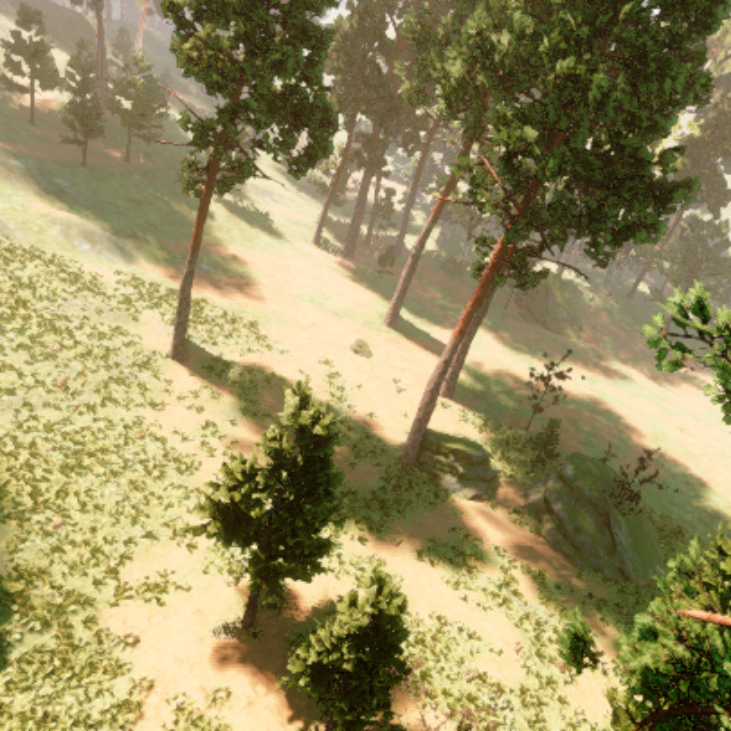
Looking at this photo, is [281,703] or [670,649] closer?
[670,649]

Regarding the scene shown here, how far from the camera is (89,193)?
4325 cm

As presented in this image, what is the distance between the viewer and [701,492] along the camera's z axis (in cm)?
3848

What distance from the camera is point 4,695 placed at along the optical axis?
1496cm

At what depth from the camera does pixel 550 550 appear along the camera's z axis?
28.8 metres

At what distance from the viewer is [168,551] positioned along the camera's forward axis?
70.1 feet

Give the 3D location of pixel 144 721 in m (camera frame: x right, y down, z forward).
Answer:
(-5.90, 9.57, 15.40)

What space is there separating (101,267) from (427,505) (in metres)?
24.5

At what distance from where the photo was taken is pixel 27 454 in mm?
21909

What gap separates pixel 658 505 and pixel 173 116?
66.3 m

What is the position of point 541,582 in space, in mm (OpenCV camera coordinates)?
(8255, 10201, 26358)

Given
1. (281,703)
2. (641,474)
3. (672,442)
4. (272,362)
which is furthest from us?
(672,442)

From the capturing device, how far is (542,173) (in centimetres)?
2253

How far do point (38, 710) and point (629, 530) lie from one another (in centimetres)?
2684

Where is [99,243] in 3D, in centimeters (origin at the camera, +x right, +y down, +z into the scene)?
(-1707, -777, 3819)

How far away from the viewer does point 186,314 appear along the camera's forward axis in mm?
30521

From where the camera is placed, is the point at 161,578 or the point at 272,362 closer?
the point at 161,578

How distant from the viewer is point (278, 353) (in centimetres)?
3704

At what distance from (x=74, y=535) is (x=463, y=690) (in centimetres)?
1438

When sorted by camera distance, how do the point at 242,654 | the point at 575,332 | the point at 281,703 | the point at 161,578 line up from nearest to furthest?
the point at 281,703, the point at 242,654, the point at 161,578, the point at 575,332

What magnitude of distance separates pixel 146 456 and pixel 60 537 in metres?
5.32

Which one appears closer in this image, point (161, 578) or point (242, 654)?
point (242, 654)

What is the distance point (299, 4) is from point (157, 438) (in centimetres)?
1889
